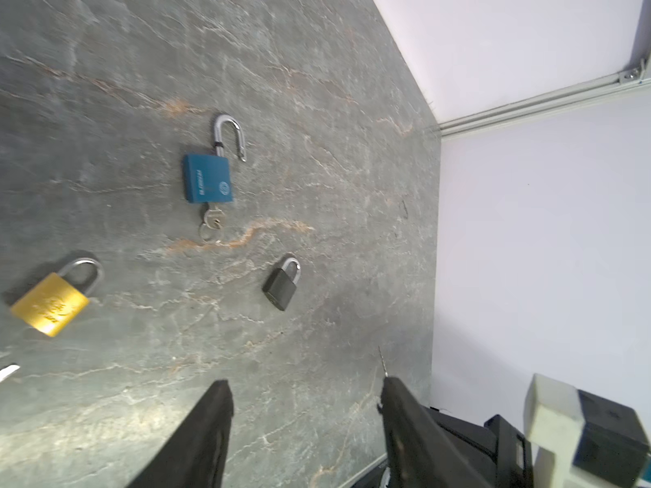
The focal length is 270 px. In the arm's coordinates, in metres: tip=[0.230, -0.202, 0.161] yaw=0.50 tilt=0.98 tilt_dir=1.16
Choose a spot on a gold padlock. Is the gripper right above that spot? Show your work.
Gold padlock: at (53, 302)
Where the gripper would land: (133, 331)
Error right in the image ≈ -0.043 m
Error up in the image ≈ 0.023 m
Image right, in the arm's axes = (cos(yaw), sin(yaw)) = (cos(0.50), sin(0.50)) = (0.878, 0.479)
Image up, in the arm's axes = (-sin(yaw), cos(yaw)) = (-0.479, 0.878)
Move = error right * image right + error up * image up = -0.043 * (0.878, 0.479) + 0.023 * (-0.479, 0.878) = (-0.049, 0.000) m
Target = tip + move = (0.230, -0.202) + (-0.049, 0.000) = (0.181, -0.202) m
Distance to move = sqrt((-0.049)^2 + 0.000^2) = 0.049 m
Lined up (within 0.02 m)? 0.049 >= 0.02, so no
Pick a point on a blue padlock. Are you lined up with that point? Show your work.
Blue padlock: at (205, 170)
Where the gripper would land: (133, 331)
Error right in the image ≈ 0.040 m
Error up in the image ≈ 0.111 m
Image right, in the arm's axes = (cos(yaw), sin(yaw)) = (cos(0.50), sin(0.50)) = (0.878, 0.479)
Image up, in the arm's axes = (-sin(yaw), cos(yaw)) = (-0.479, 0.878)
Move = error right * image right + error up * image up = 0.040 * (0.878, 0.479) + 0.111 * (-0.479, 0.878) = (-0.018, 0.117) m
Target = tip + move = (0.230, -0.202) + (-0.018, 0.117) = (0.212, -0.085) m
Distance to move = sqrt((-0.018)^2 + 0.117^2) = 0.118 m
Lined up (within 0.02 m)? 0.118 >= 0.02, so no
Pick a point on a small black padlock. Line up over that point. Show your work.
Small black padlock: at (278, 288)
Where the gripper would land: (133, 331)
Error right in the image ≈ 0.129 m
Error up in the image ≈ 0.019 m
Image right, in the arm's axes = (cos(yaw), sin(yaw)) = (cos(0.50), sin(0.50)) = (0.878, 0.479)
Image up, in the arm's axes = (-sin(yaw), cos(yaw)) = (-0.479, 0.878)
Move = error right * image right + error up * image up = 0.129 * (0.878, 0.479) + 0.019 * (-0.479, 0.878) = (0.104, 0.078) m
Target = tip + move = (0.230, -0.202) + (0.104, 0.078) = (0.334, -0.124) m
Distance to move = sqrt(0.104^2 + 0.078^2) = 0.130 m
Already lined up (within 0.02 m)? 0.130 >= 0.02, so no
